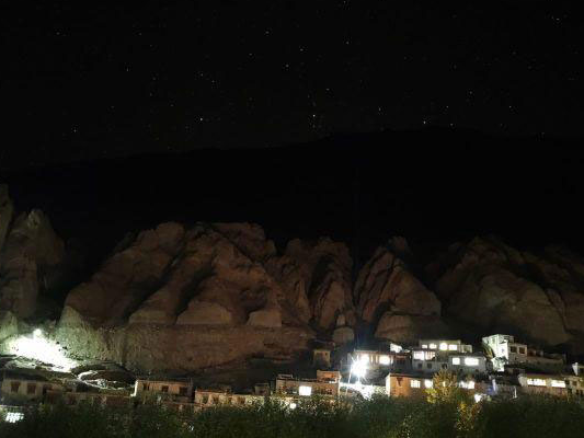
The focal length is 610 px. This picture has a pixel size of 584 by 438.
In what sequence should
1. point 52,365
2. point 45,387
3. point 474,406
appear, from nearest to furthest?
1. point 474,406
2. point 45,387
3. point 52,365

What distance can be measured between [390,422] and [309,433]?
18.3 feet

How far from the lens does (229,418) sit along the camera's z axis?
104 feet

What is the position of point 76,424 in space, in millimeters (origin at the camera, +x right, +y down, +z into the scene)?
(-10667, 10162, 29497)

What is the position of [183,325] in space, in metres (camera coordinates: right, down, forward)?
(-14.19, 14.01, 78.78)

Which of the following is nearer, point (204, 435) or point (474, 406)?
point (204, 435)

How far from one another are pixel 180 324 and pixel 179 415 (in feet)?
144

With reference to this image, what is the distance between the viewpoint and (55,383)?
201 feet

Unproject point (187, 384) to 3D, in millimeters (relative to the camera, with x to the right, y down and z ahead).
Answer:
(-11721, 18713, 67574)

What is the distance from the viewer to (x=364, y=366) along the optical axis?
75.2 metres

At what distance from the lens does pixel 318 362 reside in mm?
77352

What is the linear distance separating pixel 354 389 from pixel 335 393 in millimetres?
3735

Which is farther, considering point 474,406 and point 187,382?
point 187,382

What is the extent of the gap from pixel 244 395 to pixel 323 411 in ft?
99.3

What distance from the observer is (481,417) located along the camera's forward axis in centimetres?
3630

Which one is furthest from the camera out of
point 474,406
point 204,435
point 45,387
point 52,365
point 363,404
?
point 52,365

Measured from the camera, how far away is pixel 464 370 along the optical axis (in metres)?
73.2

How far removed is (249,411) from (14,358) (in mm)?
47434

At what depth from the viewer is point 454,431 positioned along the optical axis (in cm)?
3379

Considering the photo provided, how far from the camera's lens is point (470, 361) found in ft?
245

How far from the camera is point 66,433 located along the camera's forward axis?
1139 inches

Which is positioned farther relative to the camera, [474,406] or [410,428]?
[474,406]

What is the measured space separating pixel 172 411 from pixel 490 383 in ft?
150
